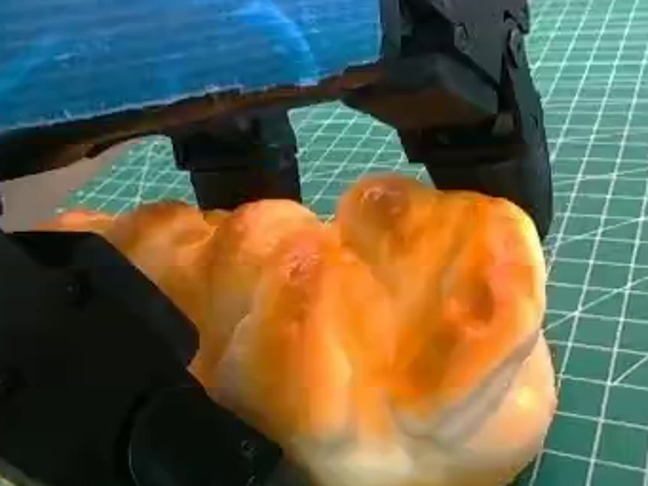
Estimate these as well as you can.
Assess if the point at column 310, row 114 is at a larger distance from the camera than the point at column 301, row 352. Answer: yes
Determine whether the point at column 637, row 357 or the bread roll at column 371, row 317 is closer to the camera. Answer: bread roll at column 371, row 317
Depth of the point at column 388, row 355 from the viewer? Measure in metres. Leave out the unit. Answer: 0.126
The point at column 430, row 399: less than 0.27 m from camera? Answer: yes
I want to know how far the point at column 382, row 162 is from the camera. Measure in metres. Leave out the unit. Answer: 0.244
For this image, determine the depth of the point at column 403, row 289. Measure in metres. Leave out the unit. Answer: 0.130
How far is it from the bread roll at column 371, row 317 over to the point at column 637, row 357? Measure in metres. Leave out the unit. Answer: 0.064
